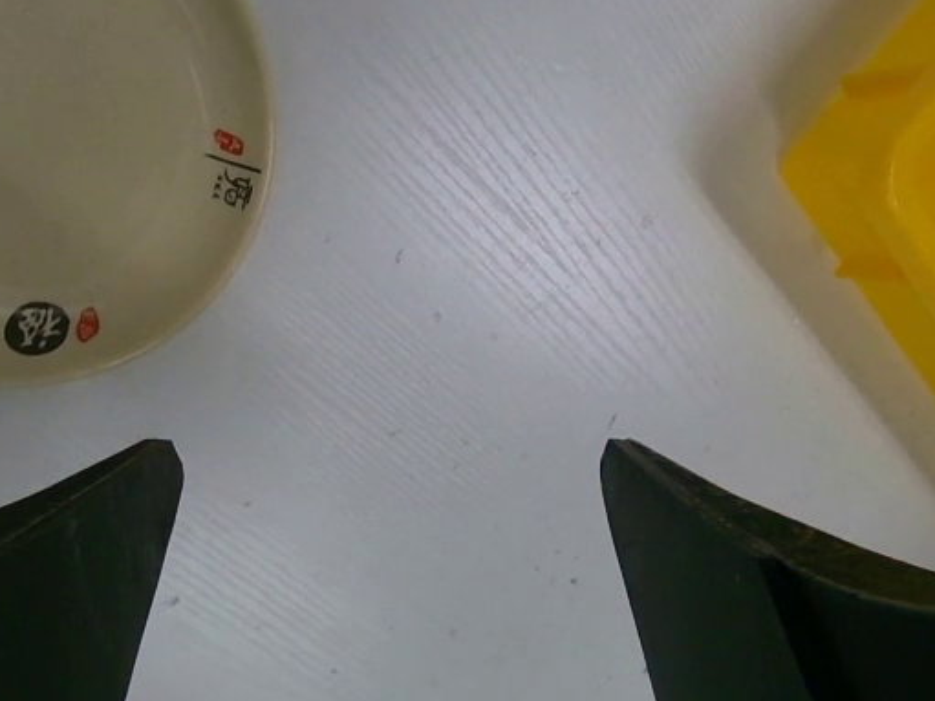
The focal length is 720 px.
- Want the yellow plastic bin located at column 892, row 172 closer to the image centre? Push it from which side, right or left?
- Right.
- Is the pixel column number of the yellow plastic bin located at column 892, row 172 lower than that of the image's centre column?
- No.
